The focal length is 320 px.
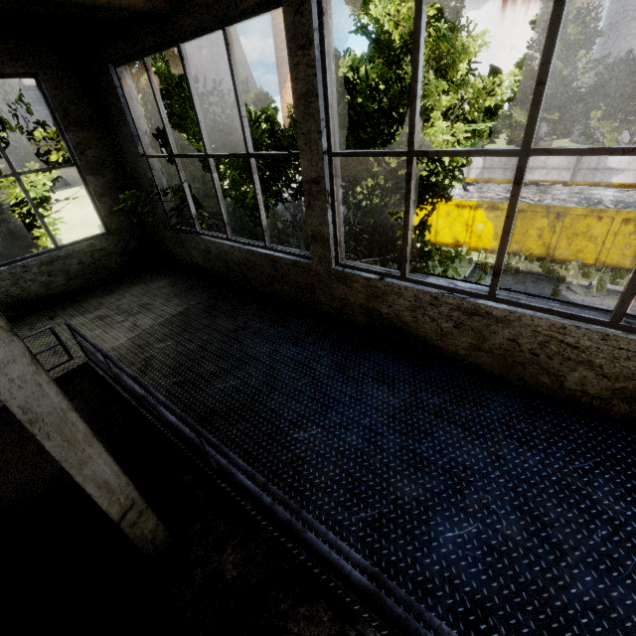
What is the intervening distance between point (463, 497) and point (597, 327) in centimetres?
180

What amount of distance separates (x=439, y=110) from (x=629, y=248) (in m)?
10.5

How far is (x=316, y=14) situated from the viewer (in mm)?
2838

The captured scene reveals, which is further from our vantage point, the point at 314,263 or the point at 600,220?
the point at 600,220

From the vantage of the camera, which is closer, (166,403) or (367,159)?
(166,403)

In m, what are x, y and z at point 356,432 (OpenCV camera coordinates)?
(0.37, 1.12, 3.11)

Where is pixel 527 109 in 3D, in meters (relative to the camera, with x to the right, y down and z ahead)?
(12.16, -12.10, 18.48)

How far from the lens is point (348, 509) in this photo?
253 cm

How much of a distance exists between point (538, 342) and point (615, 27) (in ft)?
177

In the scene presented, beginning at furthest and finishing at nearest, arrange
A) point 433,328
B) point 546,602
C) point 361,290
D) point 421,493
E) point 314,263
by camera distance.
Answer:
1. point 314,263
2. point 361,290
3. point 433,328
4. point 421,493
5. point 546,602

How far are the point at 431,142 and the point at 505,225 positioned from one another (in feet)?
23.4

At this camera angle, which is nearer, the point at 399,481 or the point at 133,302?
the point at 399,481

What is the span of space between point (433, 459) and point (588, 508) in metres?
1.10

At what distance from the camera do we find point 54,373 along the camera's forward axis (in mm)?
4352

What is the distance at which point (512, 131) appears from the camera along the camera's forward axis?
21391 millimetres

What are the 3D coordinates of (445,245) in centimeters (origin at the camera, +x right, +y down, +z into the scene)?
(708, -399, 1762)

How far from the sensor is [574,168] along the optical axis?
59.6 feet

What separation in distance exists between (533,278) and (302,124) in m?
14.3

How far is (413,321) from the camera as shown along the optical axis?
3750mm

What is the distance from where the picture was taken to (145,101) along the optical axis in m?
13.3

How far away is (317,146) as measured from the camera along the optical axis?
3408mm

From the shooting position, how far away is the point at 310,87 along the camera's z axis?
10.3 ft

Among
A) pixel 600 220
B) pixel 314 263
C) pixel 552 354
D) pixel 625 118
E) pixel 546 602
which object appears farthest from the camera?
pixel 625 118
